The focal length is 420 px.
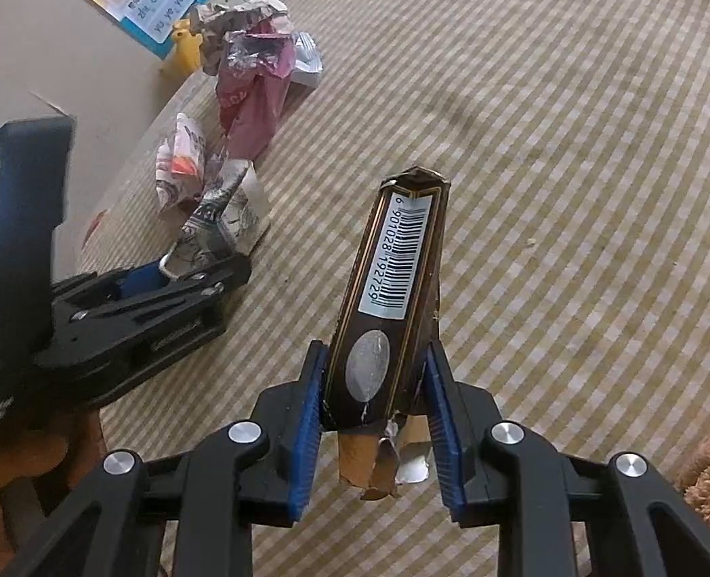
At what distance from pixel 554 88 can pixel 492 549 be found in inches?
8.69

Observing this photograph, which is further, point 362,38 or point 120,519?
point 362,38

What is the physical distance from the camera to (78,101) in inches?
21.68

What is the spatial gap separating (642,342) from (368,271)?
0.112 meters

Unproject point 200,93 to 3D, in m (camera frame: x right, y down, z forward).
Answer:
(-0.161, -0.196, 0.373)

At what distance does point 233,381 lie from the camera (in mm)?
232

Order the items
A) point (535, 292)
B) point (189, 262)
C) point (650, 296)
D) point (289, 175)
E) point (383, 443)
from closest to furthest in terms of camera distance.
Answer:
point (383, 443)
point (650, 296)
point (535, 292)
point (189, 262)
point (289, 175)

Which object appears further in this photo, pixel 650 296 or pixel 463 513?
pixel 650 296

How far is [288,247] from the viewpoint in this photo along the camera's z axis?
240mm

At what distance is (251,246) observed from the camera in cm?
23.6

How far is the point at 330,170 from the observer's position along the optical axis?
0.244 m

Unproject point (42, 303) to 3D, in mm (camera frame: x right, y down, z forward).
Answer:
(-107, 8, 113)

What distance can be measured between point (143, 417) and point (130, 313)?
16.2cm

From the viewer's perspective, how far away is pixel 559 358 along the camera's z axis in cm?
14.8

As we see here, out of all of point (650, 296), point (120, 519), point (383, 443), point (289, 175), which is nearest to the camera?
point (120, 519)

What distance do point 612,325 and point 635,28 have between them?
17.4 cm

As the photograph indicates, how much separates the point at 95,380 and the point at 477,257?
0.535 feet

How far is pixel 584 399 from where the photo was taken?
5.43 inches

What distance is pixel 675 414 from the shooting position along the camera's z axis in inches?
4.56

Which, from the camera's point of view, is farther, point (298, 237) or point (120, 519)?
point (298, 237)

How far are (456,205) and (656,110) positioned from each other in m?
0.115

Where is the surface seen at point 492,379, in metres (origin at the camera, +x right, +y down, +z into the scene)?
(0.055, 0.038, 0.160)

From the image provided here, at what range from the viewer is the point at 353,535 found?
0.168m
